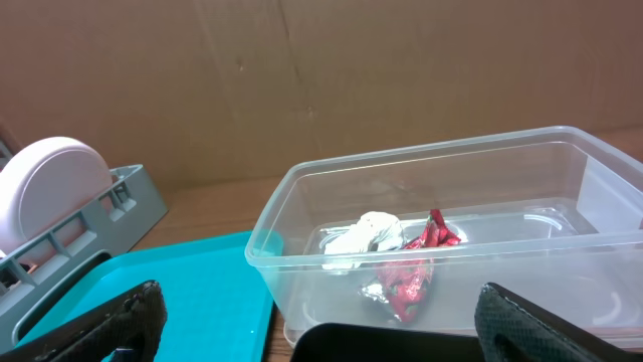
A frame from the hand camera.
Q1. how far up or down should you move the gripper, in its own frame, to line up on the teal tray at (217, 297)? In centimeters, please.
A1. 21.7 cm down

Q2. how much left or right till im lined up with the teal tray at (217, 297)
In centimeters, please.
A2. 12.2 cm to the left

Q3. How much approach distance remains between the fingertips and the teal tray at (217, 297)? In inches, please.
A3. around 8.7 in

